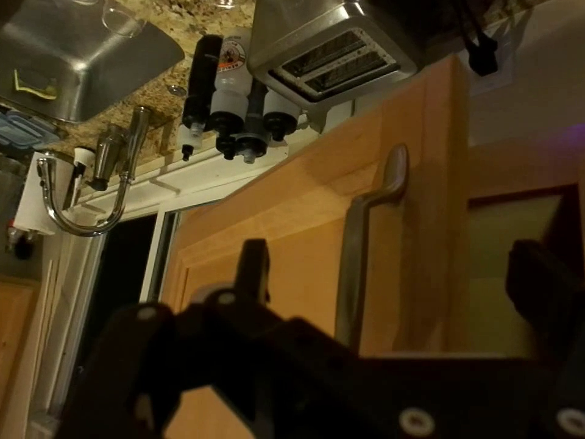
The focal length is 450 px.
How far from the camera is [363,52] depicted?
0.68 m

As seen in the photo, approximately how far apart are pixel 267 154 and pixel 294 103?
235mm

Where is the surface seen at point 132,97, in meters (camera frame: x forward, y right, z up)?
(1.346, -0.474, 0.363)

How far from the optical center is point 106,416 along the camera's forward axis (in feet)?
0.26

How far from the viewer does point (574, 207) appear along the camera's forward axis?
0.26 metres

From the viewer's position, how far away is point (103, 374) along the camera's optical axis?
89 millimetres

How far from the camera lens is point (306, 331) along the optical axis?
94 mm

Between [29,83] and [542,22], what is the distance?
1.55 meters

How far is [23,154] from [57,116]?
0.34m

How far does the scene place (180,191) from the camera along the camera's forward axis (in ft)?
4.71

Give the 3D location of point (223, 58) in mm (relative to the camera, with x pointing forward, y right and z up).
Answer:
(953, -145, 340)

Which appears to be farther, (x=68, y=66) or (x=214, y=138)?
(x=68, y=66)

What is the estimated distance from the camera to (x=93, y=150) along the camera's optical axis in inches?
68.89

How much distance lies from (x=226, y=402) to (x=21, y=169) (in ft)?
7.21

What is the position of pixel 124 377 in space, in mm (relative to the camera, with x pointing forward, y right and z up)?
(88, -33, -31)

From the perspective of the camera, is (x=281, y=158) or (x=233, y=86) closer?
(x=233, y=86)

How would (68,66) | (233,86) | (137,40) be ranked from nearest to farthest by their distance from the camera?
(233,86) < (137,40) < (68,66)

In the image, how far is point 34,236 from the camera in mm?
2040

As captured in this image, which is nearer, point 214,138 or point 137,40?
point 214,138

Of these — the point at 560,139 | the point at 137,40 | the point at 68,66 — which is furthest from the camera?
the point at 68,66

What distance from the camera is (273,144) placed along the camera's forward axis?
102.5 cm

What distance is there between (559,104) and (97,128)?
144.5cm

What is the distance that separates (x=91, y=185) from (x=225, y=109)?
919 mm
